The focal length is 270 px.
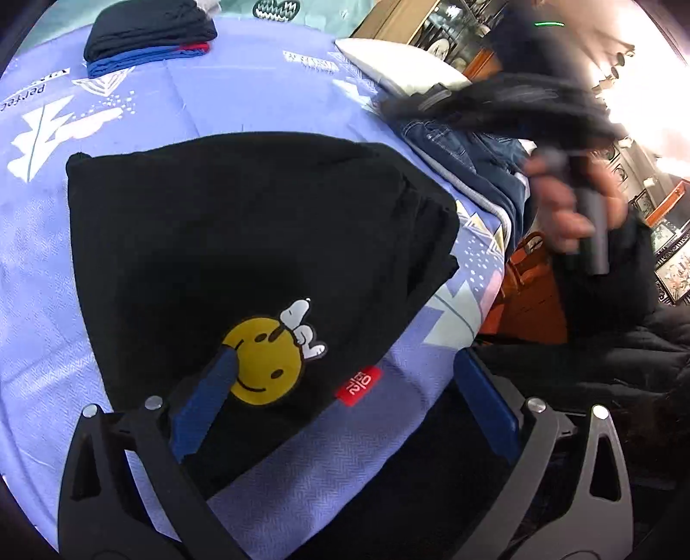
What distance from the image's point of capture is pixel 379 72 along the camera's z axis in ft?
1.858

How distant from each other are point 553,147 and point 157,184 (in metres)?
0.269

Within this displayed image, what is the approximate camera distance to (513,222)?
404 mm

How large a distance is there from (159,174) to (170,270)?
71 mm

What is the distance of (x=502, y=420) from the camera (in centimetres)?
6.1

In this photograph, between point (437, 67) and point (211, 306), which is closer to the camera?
point (211, 306)

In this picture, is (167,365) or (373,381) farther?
(373,381)

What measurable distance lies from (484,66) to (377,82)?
1.706 metres

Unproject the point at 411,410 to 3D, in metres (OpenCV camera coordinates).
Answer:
(0.039, 0.081, 0.140)

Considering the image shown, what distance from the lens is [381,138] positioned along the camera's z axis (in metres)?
0.416

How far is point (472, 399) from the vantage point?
0.085 metres

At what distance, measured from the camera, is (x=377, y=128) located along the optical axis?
0.438 metres

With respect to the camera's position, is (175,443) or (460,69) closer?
(175,443)

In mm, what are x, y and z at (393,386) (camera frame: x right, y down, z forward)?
(29, 67, 147)

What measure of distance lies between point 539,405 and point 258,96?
0.431m

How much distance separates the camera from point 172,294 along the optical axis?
121mm

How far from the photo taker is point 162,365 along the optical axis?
0.104 metres
